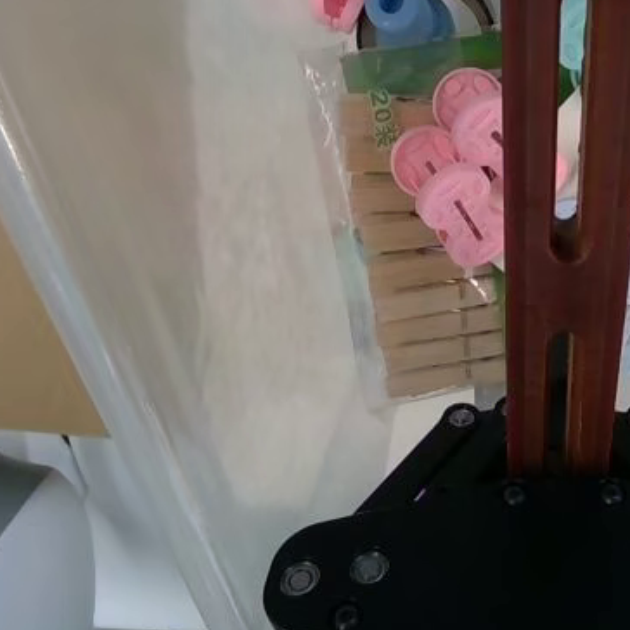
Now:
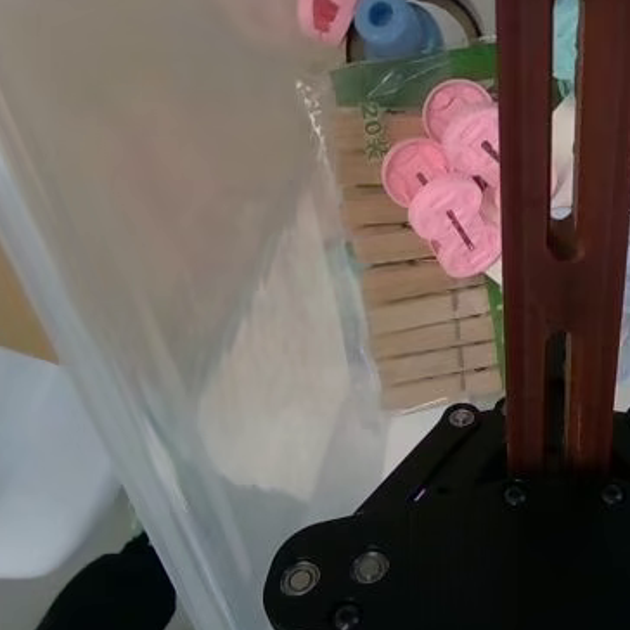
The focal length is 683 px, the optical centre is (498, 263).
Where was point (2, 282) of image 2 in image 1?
[25, 375]
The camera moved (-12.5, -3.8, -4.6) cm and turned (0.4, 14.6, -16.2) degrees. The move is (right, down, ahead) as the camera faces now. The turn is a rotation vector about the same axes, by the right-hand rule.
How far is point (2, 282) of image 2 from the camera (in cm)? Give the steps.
Match in image 1: (25, 375)
Lens distortion: too large to triangulate
Estimated depth: about 38.4 cm
